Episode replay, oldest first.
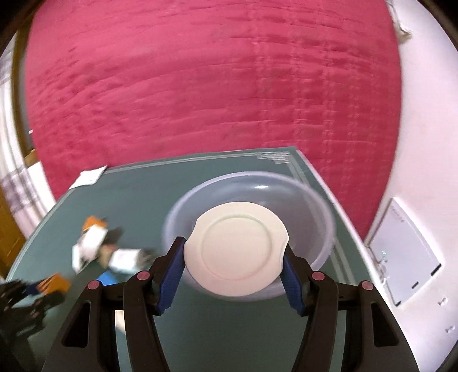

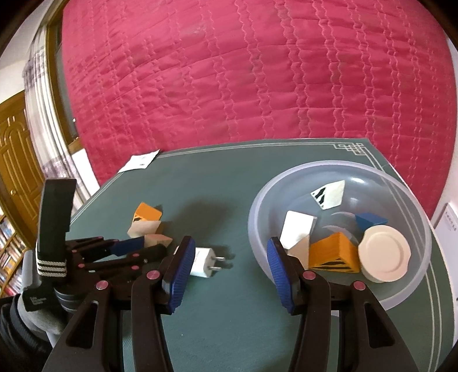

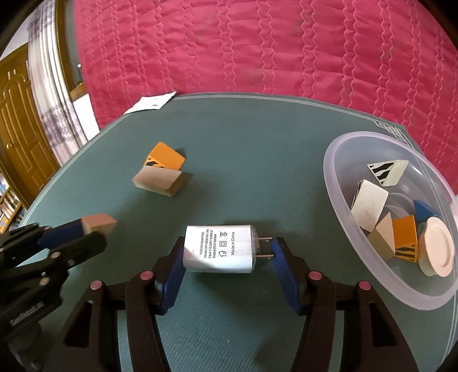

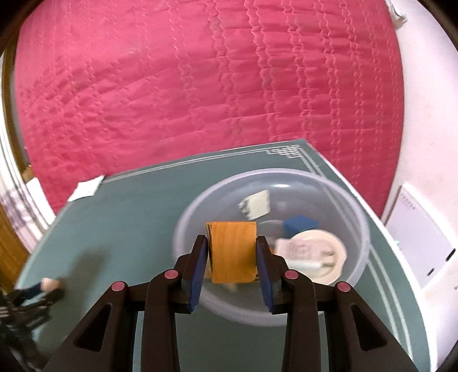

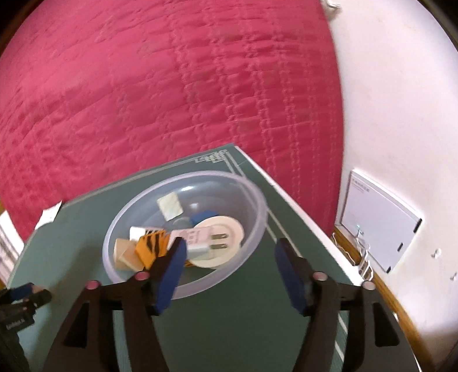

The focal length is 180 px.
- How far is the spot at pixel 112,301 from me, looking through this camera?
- approximately 5.7 centimetres
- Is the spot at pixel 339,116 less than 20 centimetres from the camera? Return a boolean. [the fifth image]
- false
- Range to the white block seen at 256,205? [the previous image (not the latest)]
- approximately 23.0 centimetres
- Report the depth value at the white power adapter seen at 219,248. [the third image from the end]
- approximately 10.1 centimetres
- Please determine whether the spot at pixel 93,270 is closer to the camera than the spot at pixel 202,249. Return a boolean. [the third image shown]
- false
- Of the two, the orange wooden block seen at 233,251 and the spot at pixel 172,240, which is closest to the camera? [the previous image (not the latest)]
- the orange wooden block seen at 233,251
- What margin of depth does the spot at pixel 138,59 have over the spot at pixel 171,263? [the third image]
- approximately 33.5 centimetres
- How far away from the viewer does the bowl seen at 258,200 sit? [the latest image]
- approximately 21.1 centimetres
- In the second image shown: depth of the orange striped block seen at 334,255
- approximately 13.0 centimetres
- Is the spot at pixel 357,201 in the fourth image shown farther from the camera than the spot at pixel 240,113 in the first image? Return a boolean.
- false
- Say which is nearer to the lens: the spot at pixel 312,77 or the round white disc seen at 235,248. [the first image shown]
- the round white disc seen at 235,248
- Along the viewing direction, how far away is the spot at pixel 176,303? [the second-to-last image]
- approximately 6.1 centimetres
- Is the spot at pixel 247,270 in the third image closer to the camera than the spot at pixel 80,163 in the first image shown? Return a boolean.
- true
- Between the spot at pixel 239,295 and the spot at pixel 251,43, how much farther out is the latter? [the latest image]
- approximately 26.0 centimetres
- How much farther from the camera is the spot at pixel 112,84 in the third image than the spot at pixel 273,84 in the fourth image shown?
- 11.2 centimetres
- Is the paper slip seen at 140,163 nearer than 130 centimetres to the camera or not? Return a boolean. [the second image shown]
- true
